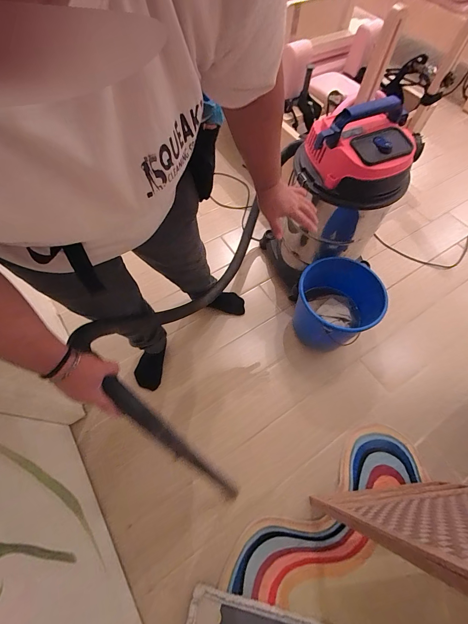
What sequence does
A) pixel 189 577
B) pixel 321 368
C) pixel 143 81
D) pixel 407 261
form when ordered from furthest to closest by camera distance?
1. pixel 407 261
2. pixel 321 368
3. pixel 189 577
4. pixel 143 81

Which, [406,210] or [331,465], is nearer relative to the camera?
[331,465]

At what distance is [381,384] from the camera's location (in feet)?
3.363

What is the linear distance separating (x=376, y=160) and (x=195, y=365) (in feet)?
2.712

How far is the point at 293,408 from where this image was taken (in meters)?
0.955

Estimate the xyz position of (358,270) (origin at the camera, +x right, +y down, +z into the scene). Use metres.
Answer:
(0.407, -0.135, 0.922)

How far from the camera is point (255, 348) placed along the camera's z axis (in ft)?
3.435

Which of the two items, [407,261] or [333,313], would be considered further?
[407,261]

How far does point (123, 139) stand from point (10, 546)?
662 millimetres

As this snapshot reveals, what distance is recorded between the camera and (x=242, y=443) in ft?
3.011

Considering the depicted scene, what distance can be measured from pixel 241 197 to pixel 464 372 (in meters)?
1.241

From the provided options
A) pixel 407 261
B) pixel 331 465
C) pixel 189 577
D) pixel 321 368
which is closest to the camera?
pixel 189 577

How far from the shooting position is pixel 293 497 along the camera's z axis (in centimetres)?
83.8

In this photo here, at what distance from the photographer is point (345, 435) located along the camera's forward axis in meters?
0.915

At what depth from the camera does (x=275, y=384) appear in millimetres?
989

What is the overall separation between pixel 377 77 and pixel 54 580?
4.860ft

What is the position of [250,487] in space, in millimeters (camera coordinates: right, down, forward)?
(50, 535, 860)

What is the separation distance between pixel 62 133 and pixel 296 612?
3.502 ft

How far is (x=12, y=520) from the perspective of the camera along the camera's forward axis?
510mm

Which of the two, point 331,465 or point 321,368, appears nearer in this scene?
point 331,465

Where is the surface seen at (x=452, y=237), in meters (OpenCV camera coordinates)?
(1.055, -0.358, 1.362)

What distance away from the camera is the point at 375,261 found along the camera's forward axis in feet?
4.181

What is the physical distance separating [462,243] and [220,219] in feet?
3.749
